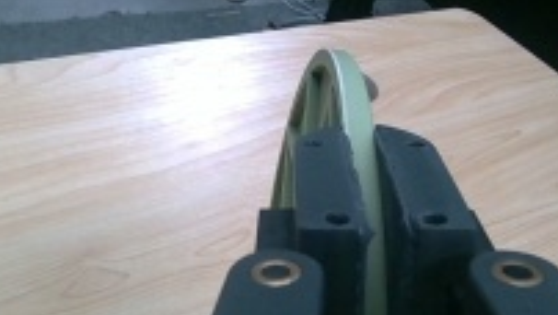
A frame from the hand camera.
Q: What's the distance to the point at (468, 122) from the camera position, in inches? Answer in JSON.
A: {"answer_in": 19.2}
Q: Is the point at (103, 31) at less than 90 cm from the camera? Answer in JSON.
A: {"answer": false}
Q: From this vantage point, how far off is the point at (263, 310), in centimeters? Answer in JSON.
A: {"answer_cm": 6.5}
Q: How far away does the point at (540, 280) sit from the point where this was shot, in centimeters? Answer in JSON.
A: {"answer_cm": 6.9}
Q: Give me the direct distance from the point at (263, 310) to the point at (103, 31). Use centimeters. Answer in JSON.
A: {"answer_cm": 148.9}
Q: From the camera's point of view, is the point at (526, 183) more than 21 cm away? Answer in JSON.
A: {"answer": true}
